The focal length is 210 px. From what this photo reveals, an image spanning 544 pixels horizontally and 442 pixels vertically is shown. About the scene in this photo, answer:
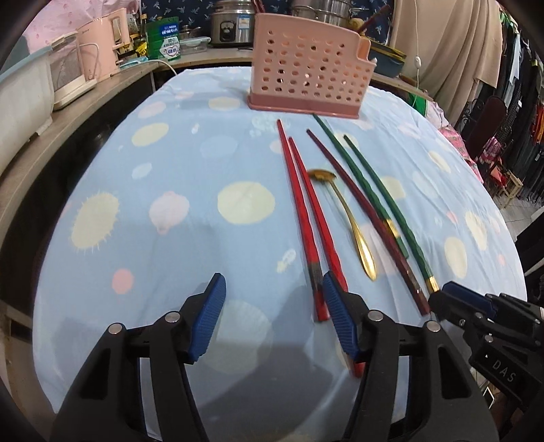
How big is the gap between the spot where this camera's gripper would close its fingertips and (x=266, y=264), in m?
0.01

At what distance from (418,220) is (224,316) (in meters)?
0.20

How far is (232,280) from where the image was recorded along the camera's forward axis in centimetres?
12.8

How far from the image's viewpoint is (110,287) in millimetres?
111

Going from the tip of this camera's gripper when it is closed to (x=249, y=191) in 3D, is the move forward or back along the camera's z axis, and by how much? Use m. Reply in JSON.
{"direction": "forward", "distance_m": 0.044}

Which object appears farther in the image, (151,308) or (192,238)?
(192,238)

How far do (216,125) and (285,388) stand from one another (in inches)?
10.62

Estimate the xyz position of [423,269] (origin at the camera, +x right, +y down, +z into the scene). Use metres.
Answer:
(0.129, 0.042, 0.141)

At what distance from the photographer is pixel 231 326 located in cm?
11.1

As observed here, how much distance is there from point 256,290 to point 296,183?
3.93 inches

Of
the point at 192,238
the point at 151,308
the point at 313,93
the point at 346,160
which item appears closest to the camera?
the point at 151,308

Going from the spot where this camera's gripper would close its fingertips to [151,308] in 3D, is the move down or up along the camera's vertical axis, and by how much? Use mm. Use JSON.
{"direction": "down", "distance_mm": 22}

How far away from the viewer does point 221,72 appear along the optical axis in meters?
0.40

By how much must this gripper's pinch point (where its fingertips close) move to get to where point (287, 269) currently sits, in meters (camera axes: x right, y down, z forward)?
(0.010, -0.002, 0.006)

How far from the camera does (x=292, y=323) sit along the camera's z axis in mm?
115

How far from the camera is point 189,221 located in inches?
5.94

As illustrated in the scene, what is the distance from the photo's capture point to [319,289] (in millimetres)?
127

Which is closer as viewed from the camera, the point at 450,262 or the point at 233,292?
the point at 233,292

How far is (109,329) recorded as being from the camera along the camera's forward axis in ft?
0.19

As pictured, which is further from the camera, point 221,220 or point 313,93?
point 313,93

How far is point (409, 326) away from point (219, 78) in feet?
1.61

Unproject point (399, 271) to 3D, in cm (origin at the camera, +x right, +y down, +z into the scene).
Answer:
(10.1, 4.0, 14.1)

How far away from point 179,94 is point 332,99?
262mm

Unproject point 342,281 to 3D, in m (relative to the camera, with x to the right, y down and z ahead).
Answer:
(0.047, 0.040, 0.131)

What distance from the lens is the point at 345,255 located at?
0.481 feet

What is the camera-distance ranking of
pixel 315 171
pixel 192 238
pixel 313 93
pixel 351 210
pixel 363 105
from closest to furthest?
1. pixel 192 238
2. pixel 351 210
3. pixel 315 171
4. pixel 313 93
5. pixel 363 105

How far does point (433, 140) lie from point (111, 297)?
1.773ft
